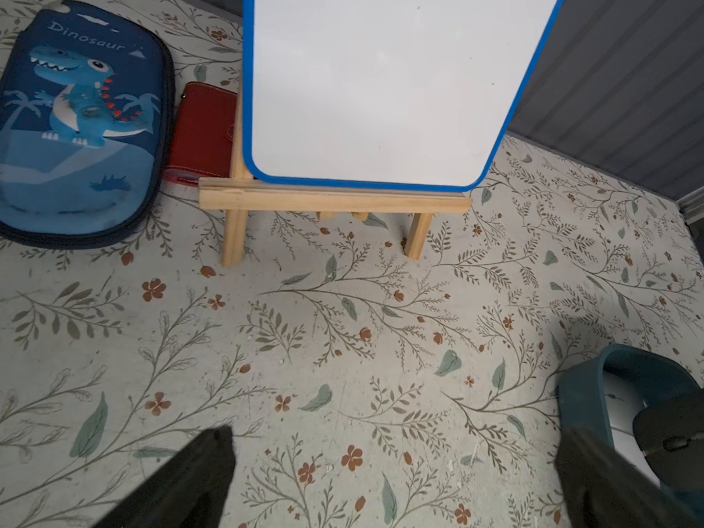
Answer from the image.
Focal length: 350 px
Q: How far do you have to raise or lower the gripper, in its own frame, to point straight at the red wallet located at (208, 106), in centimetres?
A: up: 5.2cm
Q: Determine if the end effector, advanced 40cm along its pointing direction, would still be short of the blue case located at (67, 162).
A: no
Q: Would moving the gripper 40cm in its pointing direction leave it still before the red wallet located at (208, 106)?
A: no
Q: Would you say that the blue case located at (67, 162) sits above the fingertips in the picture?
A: yes
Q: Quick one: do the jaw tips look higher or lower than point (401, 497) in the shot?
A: higher
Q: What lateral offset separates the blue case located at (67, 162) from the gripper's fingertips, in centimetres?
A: left: 23.4cm
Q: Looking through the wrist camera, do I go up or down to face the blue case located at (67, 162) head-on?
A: up
